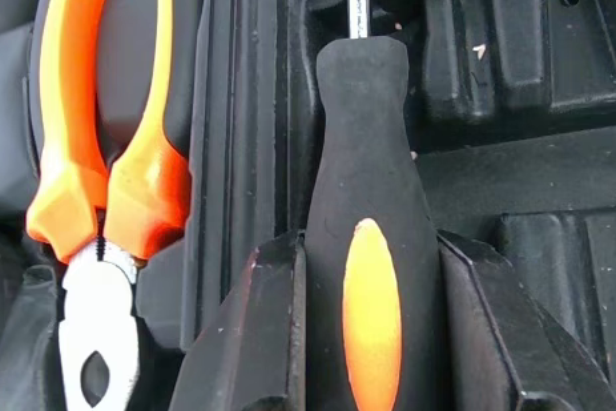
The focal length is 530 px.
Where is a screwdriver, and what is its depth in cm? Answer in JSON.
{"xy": [373, 301], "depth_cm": 7.6}
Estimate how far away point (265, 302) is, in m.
0.069
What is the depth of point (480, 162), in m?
0.113
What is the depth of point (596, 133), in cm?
10.6
